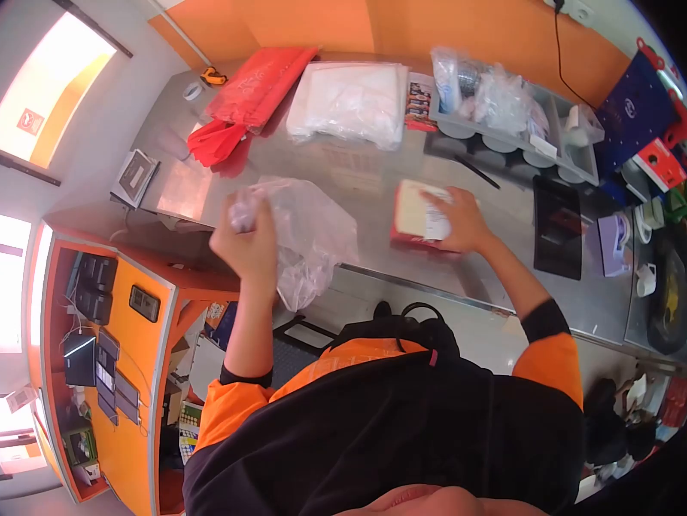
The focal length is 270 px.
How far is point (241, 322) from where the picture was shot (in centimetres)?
32.8

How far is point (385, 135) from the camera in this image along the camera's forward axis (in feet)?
1.877

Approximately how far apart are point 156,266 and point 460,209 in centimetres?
152.7

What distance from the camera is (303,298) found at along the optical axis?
15.99 inches

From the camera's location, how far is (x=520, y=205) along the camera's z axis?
0.647m

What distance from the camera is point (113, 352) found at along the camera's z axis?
2.160 feet

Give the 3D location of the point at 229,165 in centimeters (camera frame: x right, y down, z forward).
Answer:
(-35.3, -29.5, 74.6)

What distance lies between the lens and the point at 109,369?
26.14 inches

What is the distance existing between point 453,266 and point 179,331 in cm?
84.2

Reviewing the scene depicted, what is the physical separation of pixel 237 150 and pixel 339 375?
711 millimetres

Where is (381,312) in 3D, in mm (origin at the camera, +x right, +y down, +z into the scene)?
(197, 275, 1330)

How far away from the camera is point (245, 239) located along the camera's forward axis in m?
0.270

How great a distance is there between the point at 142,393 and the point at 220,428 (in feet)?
2.379

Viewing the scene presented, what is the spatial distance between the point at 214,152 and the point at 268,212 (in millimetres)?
548

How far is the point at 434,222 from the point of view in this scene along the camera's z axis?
47.6 centimetres

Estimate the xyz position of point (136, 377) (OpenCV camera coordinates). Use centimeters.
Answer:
(-71.5, 41.7, 64.3)

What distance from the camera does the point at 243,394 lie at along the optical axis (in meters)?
0.300

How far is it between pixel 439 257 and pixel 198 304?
0.795 m
